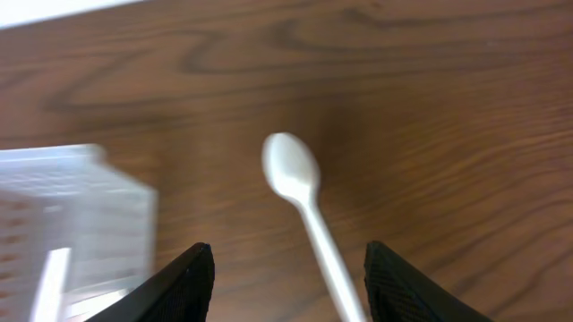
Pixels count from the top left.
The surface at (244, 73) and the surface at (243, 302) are 0.197 m apart.
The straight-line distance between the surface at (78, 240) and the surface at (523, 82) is 0.403 m.
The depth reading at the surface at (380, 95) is 0.256 m.
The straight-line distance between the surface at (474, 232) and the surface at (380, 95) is 0.132 m.
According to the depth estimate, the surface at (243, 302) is 0.218 m from the camera.
